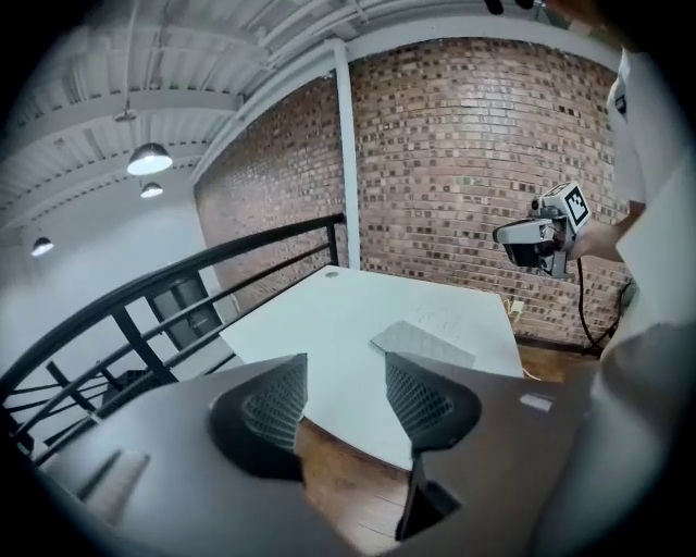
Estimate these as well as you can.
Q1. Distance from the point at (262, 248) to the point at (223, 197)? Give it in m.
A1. 1.574

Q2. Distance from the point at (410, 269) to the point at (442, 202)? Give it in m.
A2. 0.579

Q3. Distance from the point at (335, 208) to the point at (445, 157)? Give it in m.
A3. 1.000

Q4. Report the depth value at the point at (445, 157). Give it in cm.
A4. 86.7

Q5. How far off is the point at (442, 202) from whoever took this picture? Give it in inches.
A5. 39.8

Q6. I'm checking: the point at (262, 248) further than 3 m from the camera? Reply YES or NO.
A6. NO.

